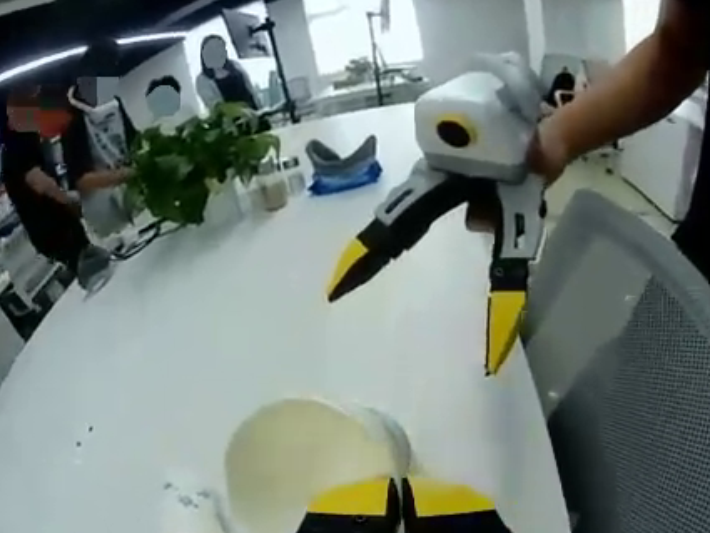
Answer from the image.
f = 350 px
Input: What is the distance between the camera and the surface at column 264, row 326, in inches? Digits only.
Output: 18.6
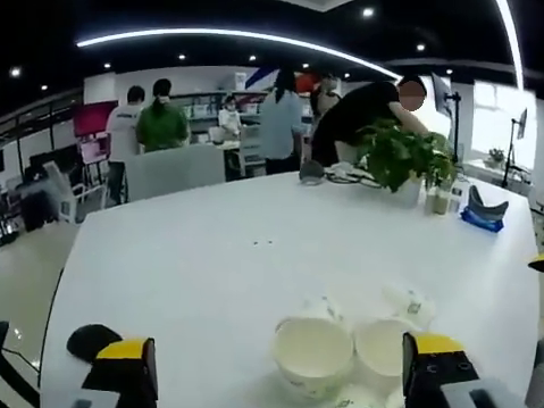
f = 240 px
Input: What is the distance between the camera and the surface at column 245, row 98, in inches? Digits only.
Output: 211.5
